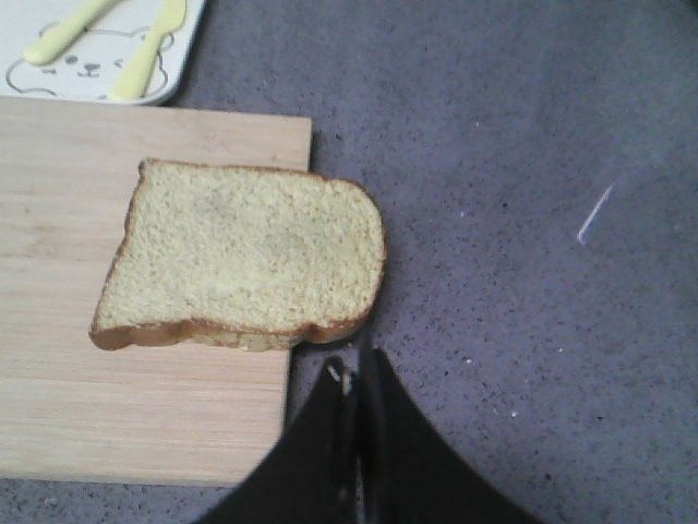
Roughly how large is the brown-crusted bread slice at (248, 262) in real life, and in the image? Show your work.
Physical size ~ 14.0 cm
Edges: (116, 253), (382, 272)
Size in pixels = sqrt((382 - 116)**2 + (272 - 253)**2) = 267 px
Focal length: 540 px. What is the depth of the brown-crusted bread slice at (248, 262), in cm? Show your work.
Depth = focal length * physical size / size in pixels = 540 * 14.0 / 267 = 28.3 cm
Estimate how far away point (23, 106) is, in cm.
36.0
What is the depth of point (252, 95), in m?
0.408
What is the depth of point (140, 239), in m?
0.288
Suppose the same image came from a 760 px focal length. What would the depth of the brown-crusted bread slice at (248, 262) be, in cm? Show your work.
Depth = focal length * physical size / size in pixels = 760 * 14.0 / 267 = 39.9 cm
